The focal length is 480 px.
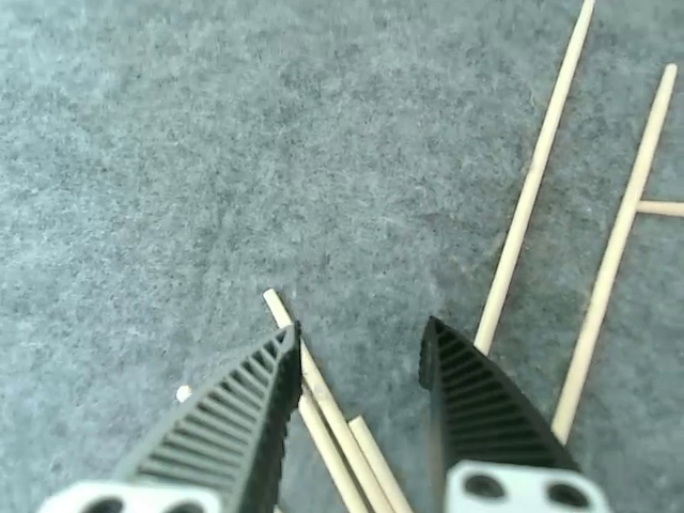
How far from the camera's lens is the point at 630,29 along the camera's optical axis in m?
0.22

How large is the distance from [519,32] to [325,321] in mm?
157

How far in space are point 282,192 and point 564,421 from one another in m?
0.14

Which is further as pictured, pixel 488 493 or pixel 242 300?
pixel 242 300

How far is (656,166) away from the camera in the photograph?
0.20m

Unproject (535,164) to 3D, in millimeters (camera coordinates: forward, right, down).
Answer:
(198, 80, -38)

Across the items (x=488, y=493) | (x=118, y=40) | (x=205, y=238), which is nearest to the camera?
(x=488, y=493)

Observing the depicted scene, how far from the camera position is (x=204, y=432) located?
89mm

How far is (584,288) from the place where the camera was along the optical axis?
0.19 m

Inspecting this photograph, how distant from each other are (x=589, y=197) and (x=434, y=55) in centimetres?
9.1

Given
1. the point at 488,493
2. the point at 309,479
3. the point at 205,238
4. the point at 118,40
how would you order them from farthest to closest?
the point at 118,40, the point at 205,238, the point at 309,479, the point at 488,493

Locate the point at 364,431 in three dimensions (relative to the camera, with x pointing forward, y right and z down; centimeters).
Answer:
(17.2, 0.9, 6.2)

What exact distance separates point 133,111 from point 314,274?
0.10 meters

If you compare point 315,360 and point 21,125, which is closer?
point 315,360

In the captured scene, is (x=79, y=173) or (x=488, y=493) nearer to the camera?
(x=488, y=493)

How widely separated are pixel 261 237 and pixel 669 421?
0.17 metres

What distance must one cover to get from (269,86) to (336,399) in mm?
133

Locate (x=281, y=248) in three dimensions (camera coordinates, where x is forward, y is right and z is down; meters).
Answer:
(0.191, -0.023, -0.004)

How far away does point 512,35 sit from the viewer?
21.9 cm

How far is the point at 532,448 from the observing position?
0.09m

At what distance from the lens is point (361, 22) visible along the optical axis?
219 millimetres

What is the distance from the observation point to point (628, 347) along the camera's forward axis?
0.18 metres

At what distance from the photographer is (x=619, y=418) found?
0.18 meters
